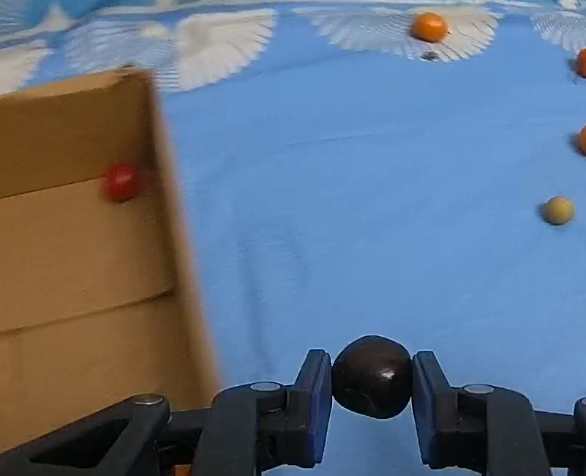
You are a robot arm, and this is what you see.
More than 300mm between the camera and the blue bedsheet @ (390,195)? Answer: yep
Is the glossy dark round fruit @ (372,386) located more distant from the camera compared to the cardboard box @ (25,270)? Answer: nope
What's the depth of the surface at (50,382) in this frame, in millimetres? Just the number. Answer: 344
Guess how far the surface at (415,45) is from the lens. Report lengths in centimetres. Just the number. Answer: 62.5
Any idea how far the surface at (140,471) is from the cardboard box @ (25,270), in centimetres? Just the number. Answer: 36.6
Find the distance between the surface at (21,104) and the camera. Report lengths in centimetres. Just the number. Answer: 37.3
